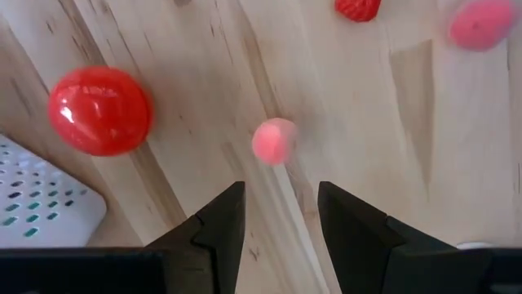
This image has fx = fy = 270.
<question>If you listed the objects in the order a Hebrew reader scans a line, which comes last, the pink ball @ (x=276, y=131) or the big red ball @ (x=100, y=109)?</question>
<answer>The big red ball.</answer>
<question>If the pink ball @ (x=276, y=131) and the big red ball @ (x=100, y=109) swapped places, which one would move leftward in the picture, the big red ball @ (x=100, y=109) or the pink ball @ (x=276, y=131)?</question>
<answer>The pink ball.</answer>
